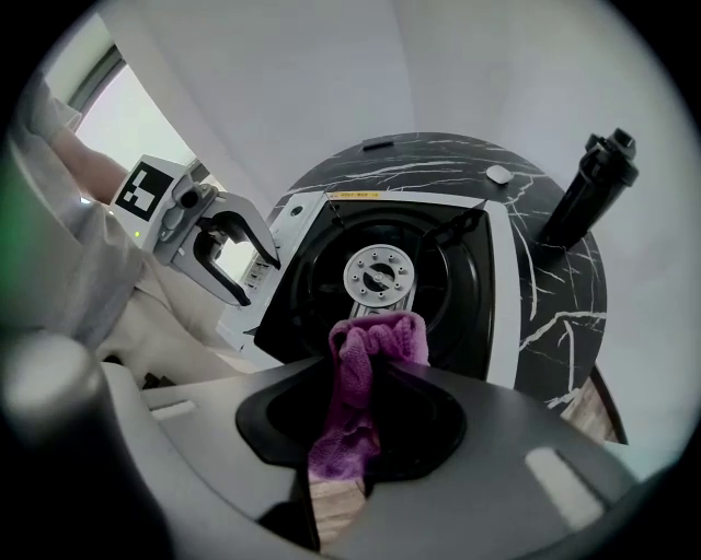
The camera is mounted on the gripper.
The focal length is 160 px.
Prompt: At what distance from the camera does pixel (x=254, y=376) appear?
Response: 6.7 cm

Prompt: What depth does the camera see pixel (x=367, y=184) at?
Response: 36.3 cm

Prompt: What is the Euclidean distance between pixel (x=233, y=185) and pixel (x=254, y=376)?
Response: 78.5 cm

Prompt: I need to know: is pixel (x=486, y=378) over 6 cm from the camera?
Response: Yes

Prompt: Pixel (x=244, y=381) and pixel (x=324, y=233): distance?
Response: 17.4 cm

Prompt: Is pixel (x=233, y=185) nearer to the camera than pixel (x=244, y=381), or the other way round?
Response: Pixel (x=244, y=381)

